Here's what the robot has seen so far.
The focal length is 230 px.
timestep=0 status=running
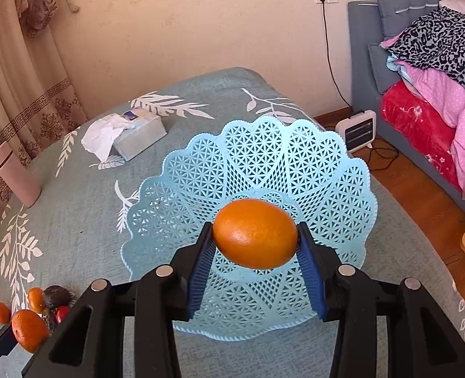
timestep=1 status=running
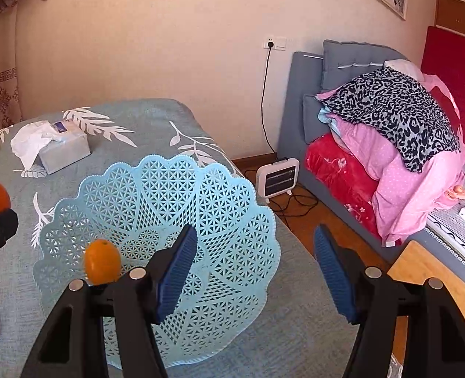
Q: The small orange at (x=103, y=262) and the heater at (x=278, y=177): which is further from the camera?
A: My answer is the heater.
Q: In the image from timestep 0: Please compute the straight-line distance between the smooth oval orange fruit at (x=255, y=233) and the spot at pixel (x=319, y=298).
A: It comes to 1.7 in.
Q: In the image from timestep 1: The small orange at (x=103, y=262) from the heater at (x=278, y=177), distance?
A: About 49.8 in, straight-line.
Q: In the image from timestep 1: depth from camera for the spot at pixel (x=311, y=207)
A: It's about 53.9 in away.
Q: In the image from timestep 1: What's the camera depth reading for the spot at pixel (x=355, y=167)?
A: That's 44.3 in.
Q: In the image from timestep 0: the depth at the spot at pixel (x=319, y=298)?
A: Somewhere near 2.7 in.
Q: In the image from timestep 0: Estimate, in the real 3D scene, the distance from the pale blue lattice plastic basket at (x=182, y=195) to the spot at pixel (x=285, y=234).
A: Looks like 6.6 in.
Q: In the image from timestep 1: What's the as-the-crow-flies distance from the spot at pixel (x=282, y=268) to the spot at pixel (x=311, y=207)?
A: Straight line: 49.1 in.
